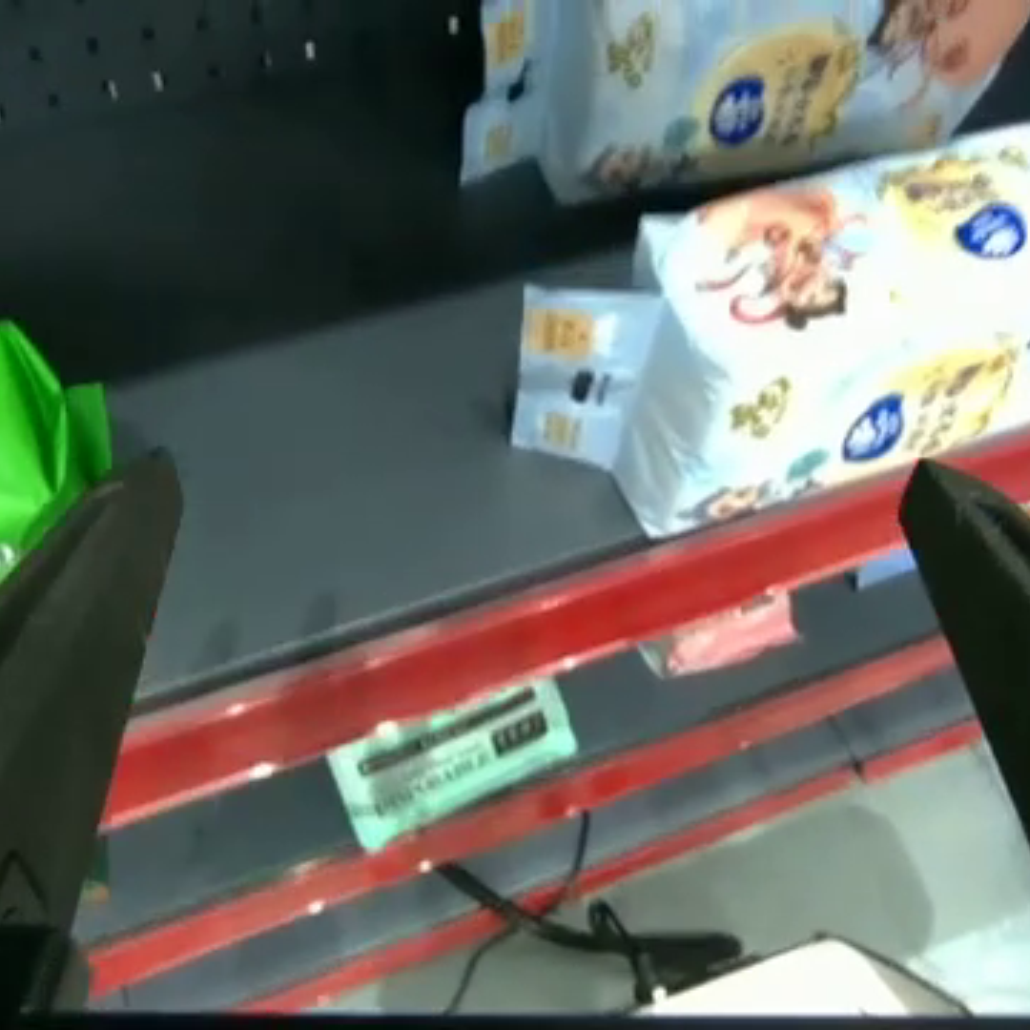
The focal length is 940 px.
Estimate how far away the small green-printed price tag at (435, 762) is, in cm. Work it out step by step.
True span ≈ 17.7 cm
Edges: (348, 803), (563, 702)
Span in pixels = √((563 - 348)² + (803 - 702)²) = 238 px
Distance from the camera = focal length · true span / span in pixels = 940 · 17.7 / 238 = 69.9 cm
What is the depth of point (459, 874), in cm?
105.9
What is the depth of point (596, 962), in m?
1.14
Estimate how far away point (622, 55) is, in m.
0.37
